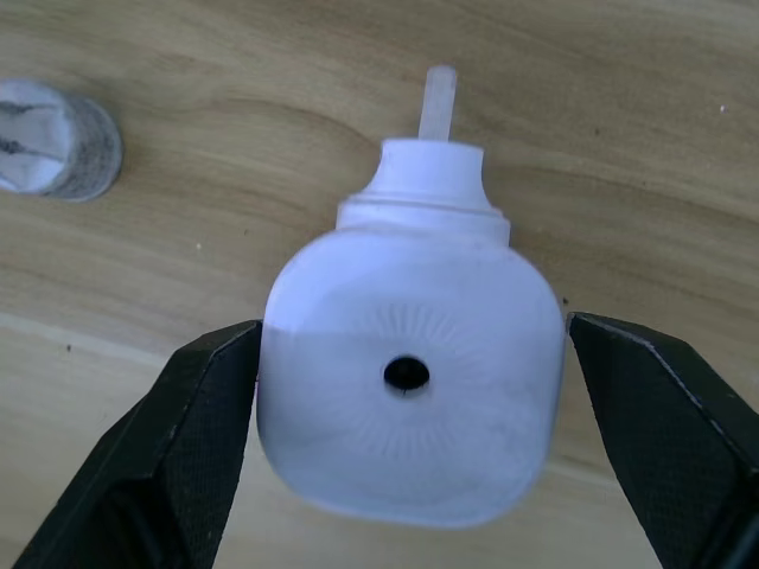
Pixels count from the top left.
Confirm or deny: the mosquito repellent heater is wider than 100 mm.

No

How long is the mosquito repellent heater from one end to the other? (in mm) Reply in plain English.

From one end to the other, the mosquito repellent heater is roughly 96 mm.

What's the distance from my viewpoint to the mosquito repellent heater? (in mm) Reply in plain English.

Relative to the camera, the mosquito repellent heater sits at a depth of 88 mm.

